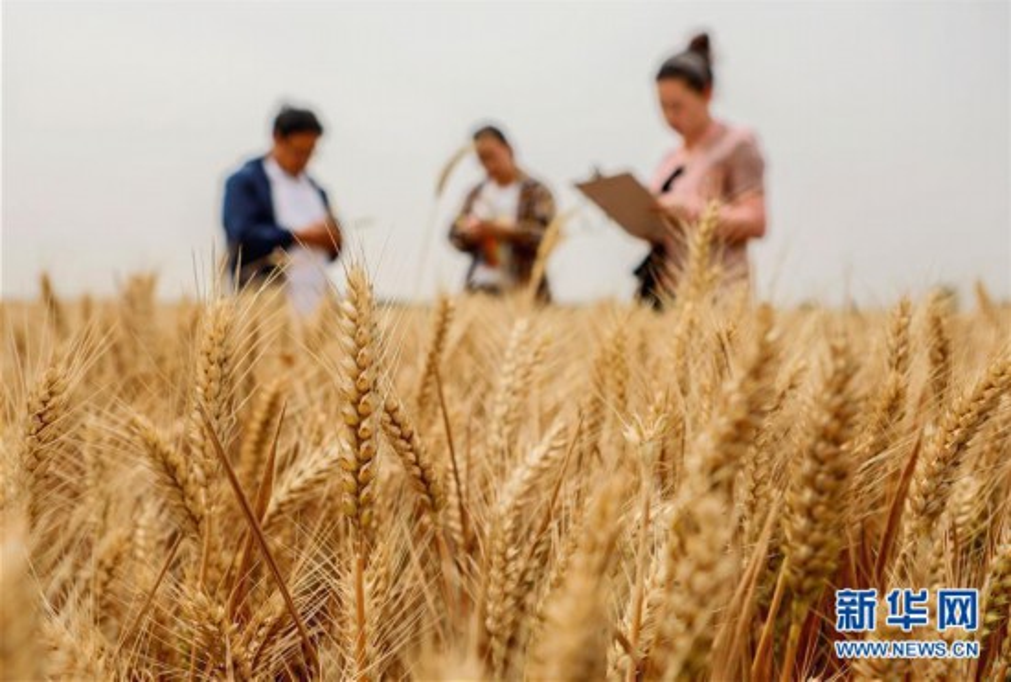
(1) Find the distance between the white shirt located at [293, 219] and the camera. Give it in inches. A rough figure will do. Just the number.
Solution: 146
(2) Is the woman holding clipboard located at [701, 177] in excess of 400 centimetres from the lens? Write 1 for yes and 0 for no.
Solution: 0
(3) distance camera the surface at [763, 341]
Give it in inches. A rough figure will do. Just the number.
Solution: 56
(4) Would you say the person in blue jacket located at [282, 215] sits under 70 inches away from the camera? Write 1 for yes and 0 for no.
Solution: 0
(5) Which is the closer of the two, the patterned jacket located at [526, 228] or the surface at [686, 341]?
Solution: surface at [686, 341]
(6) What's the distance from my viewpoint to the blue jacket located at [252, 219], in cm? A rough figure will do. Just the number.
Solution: 359
